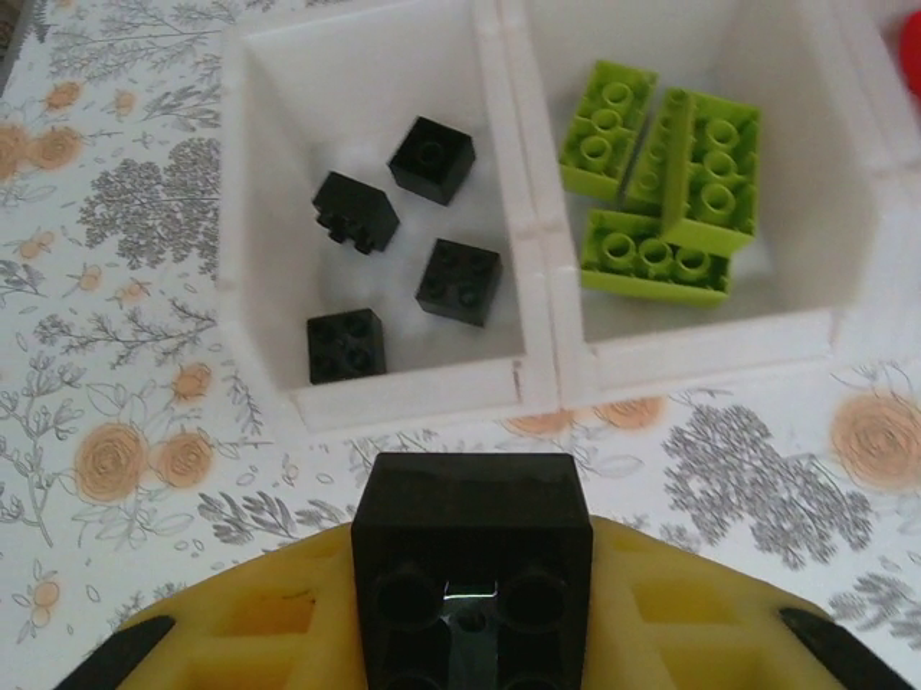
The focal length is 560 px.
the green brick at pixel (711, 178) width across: 3.5 centimetres.
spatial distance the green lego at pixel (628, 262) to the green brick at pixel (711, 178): 4.7 centimetres.
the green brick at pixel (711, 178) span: 6.7 centimetres.
